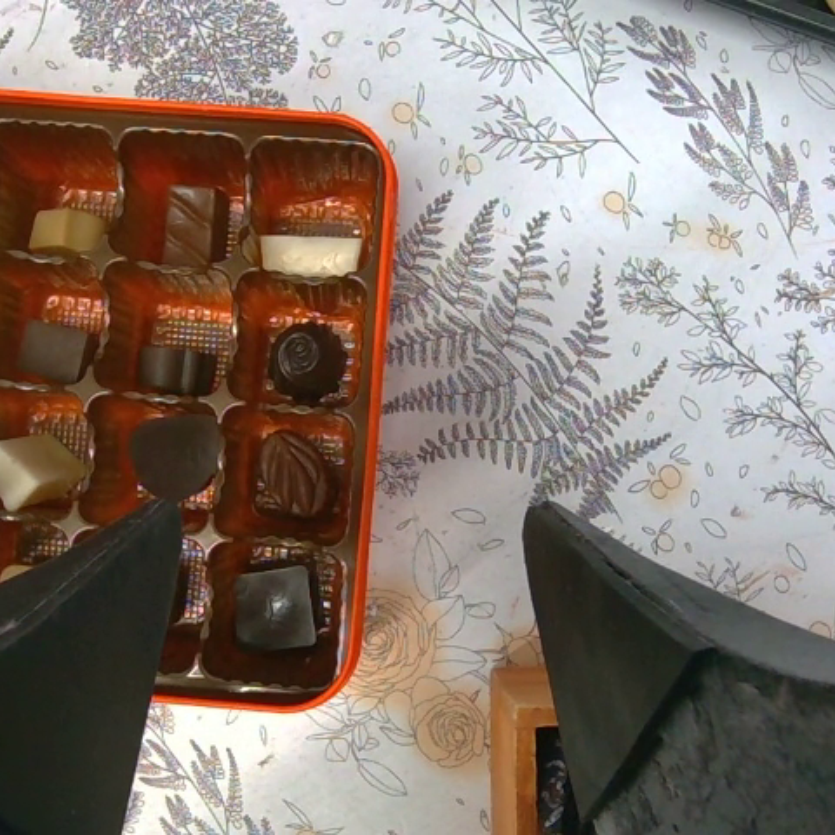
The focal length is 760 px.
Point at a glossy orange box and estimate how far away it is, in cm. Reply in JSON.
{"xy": [37, 152], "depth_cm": 25.8}
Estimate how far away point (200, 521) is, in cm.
27.0
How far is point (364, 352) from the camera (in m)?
0.233
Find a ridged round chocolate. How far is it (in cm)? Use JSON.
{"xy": [308, 357], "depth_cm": 26.6}
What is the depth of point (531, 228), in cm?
28.8
